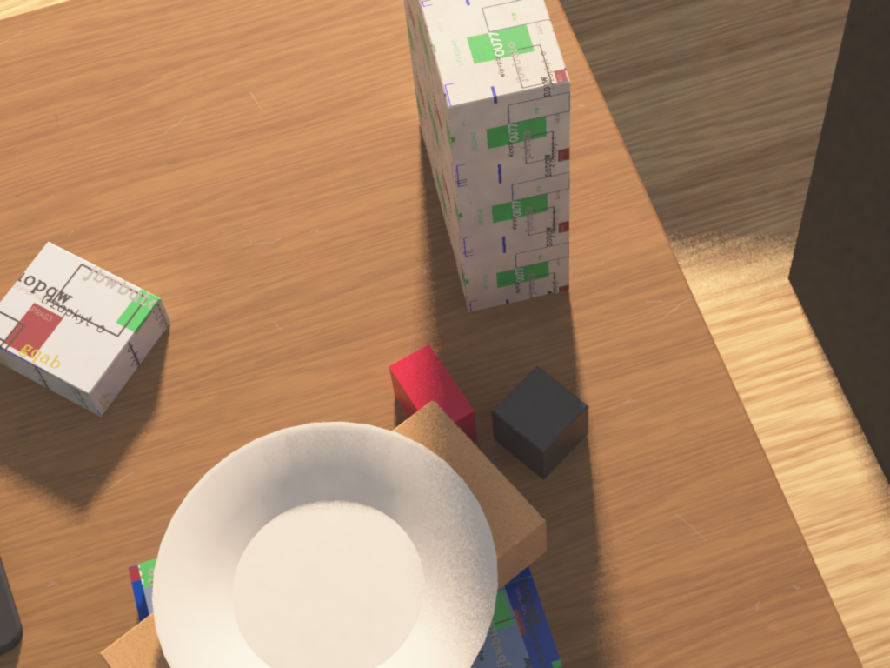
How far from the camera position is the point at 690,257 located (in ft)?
6.245

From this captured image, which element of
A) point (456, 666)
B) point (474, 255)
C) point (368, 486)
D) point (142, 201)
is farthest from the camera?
point (142, 201)

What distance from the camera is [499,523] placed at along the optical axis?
2.831 ft

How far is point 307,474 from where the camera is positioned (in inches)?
34.31

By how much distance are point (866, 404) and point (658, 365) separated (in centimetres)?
81.3

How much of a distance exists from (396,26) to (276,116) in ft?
0.342

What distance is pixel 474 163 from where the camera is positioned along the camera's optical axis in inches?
34.99

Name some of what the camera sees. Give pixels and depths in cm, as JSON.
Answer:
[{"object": "box", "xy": [77, 328], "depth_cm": 100.0}]

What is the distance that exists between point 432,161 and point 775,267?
92.2 centimetres

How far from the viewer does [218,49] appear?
1132 millimetres

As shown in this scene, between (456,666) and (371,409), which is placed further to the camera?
(371,409)

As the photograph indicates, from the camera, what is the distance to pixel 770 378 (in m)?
1.824

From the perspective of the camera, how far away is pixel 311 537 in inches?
33.91

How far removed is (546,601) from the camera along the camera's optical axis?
933 millimetres

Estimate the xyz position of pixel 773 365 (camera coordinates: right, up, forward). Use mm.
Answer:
(355, -34, 1832)

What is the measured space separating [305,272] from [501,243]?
14.4cm

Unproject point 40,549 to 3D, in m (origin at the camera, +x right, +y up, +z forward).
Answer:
(-0.230, -0.123, 0.966)
